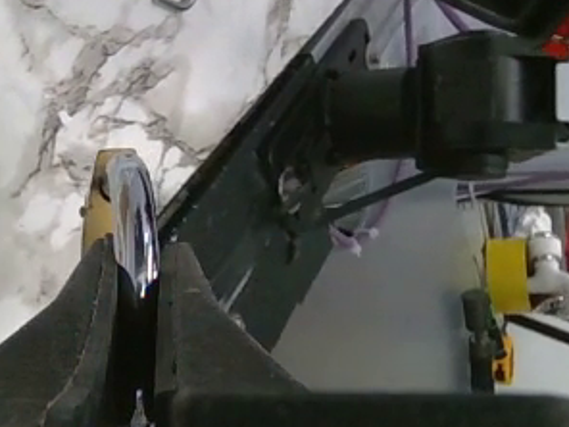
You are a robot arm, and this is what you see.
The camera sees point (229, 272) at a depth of 431 mm.
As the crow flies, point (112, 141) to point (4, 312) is 95 mm.
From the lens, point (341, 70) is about 548 mm away.
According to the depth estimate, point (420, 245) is 748 mm from the camera.
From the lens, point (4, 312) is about 283 mm away.
